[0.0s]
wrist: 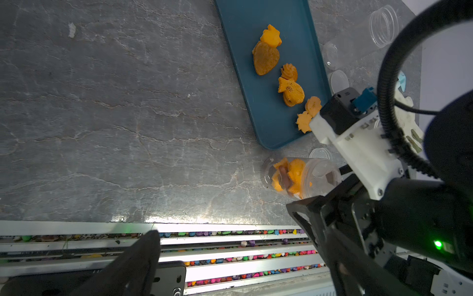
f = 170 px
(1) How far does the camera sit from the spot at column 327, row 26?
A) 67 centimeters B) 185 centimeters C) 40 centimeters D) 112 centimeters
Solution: C
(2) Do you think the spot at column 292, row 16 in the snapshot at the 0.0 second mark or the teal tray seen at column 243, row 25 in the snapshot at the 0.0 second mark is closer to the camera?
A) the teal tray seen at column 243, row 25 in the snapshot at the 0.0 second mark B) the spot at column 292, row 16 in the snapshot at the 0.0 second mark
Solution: A
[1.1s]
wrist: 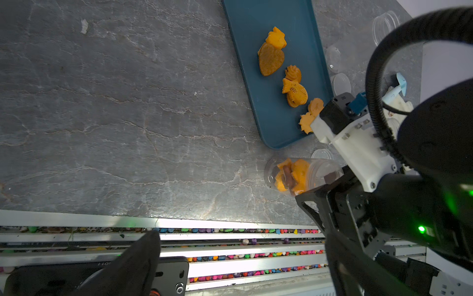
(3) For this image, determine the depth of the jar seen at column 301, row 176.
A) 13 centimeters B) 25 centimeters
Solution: B
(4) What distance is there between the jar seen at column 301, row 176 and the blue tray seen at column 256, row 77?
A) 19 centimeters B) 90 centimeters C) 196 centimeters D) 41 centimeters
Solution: A
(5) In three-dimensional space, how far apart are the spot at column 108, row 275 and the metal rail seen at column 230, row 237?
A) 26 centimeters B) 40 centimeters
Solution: A
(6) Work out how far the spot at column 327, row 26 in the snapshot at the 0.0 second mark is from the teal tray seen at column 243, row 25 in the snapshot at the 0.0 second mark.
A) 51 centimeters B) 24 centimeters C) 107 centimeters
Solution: B
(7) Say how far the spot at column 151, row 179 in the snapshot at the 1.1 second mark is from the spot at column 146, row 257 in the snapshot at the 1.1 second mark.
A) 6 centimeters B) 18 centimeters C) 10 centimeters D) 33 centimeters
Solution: B
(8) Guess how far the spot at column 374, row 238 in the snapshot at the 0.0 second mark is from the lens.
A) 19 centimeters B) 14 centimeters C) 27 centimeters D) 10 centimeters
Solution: B
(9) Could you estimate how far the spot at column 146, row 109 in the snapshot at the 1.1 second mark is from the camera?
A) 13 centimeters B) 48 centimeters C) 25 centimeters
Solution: C
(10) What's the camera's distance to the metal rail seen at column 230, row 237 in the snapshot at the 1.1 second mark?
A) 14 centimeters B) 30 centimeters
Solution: B
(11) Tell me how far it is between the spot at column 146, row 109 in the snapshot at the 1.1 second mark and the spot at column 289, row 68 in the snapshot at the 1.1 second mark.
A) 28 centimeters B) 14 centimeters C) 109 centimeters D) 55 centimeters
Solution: A
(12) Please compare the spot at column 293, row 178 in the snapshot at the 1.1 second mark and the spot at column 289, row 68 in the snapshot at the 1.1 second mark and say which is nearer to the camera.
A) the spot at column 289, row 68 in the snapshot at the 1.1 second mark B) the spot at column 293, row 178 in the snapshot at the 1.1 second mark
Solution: B
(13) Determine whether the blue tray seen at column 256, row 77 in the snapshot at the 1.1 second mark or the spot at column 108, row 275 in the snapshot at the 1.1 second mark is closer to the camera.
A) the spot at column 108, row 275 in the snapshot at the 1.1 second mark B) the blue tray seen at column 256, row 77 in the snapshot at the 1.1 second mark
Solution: A
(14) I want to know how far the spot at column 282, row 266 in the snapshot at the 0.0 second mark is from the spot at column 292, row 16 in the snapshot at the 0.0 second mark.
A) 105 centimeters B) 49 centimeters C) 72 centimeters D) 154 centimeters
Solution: B
